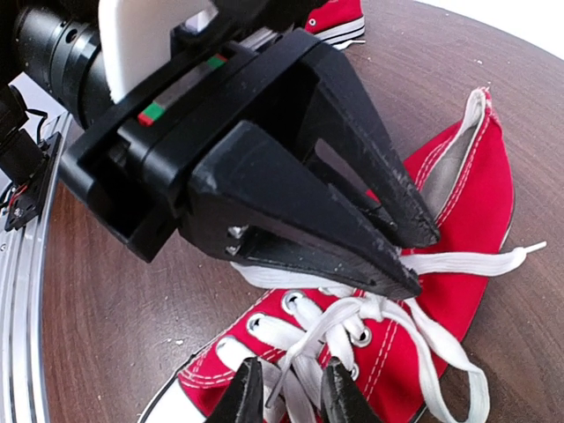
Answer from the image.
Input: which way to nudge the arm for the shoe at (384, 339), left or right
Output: right
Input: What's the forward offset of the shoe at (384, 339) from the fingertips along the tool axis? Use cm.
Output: 1.6cm
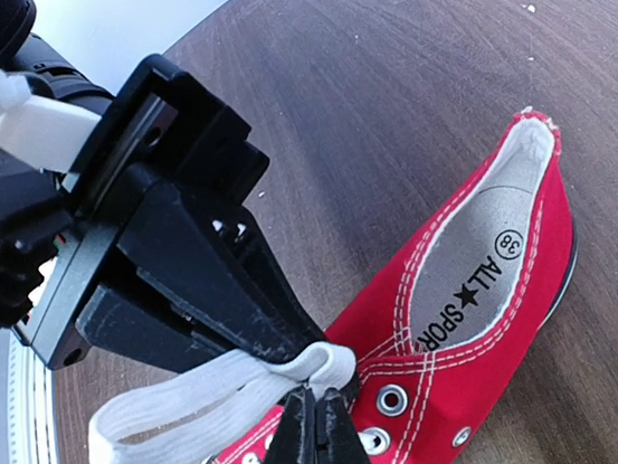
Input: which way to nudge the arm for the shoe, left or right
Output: right
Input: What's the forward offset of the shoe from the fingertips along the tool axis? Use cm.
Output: 2.7cm
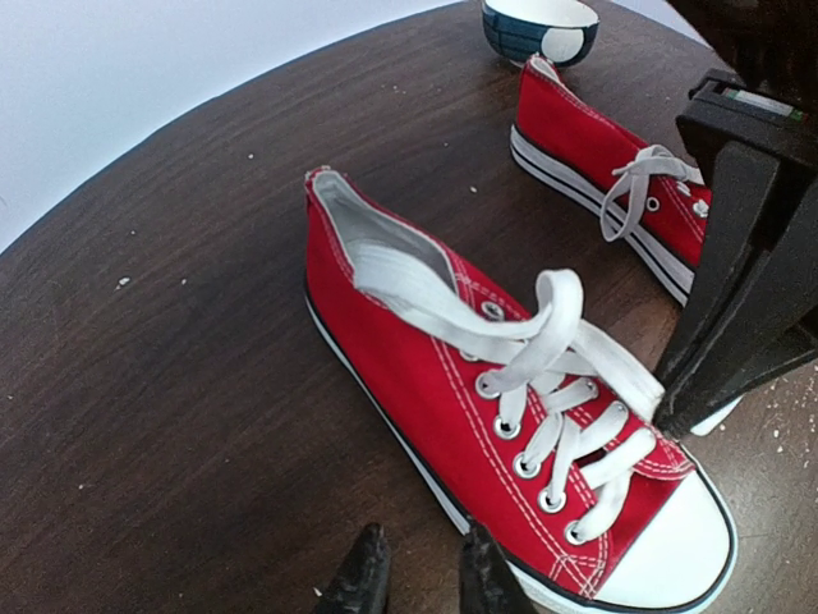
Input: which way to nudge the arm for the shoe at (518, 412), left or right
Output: right
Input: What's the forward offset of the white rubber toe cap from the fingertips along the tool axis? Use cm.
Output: 1.2cm
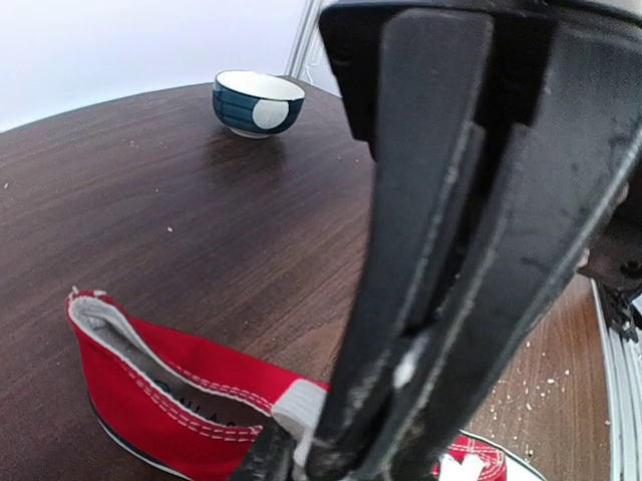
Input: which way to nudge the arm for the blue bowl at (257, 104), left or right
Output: left
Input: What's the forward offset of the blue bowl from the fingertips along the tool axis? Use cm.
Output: 30.4cm
